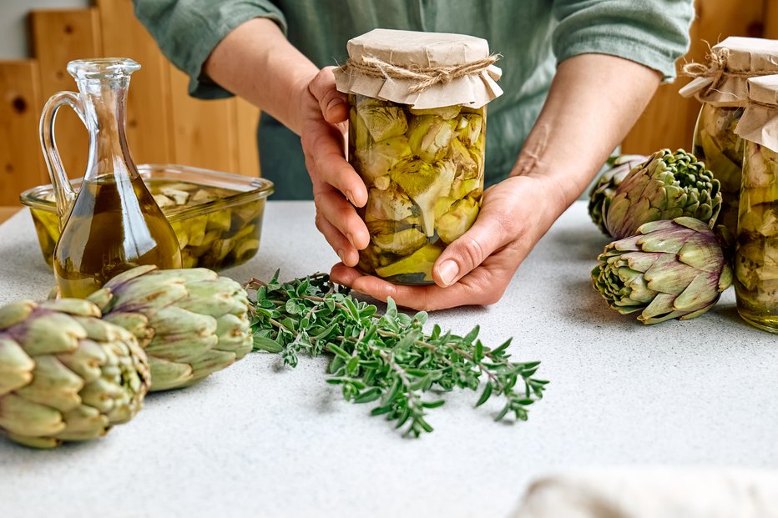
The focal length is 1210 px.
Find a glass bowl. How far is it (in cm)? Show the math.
Location: (188, 208)
Edge pixels: (22, 203), (263, 213)
Size in the image = √((263 − 22)² + (213 − 203)²) = 241 px
Actual size ≈ 18.9 cm
Depth = focal length × actual size / size in the image = 1210 × 18.9 / 241 = 94.9 cm
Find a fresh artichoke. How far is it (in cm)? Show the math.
Location: (180, 319)
Edge pixels: (98, 289), (250, 348)
Size in the image = √((250 − 98)² + (348 − 289)²) = 163 px
Actual size ≈ 9.6 cm
Depth = focal length × actual size / size in the image = 1210 × 9.6 / 163 = 71.3 cm
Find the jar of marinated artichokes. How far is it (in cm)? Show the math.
Location: (416, 142)
Edge pixels: (411, 282), (423, 34)
Size in the image = √((423 − 411)² + (282 − 34)²) = 248 px
Actual size ≈ 16.5 cm
Depth = focal length × actual size / size in the image = 1210 × 16.5 / 248 = 80.5 cm
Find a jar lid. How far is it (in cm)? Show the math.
Location: (420, 69)
Edge pixels: (338, 67), (500, 74)
Size in the image = √((500 − 338)² + (74 − 67)²) = 162 px
Actual size ≈ 10.4 cm
Depth = focal length × actual size / size in the image = 1210 × 10.4 / 162 = 77.7 cm
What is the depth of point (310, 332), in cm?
80.7
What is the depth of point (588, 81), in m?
1.014
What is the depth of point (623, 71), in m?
1.025
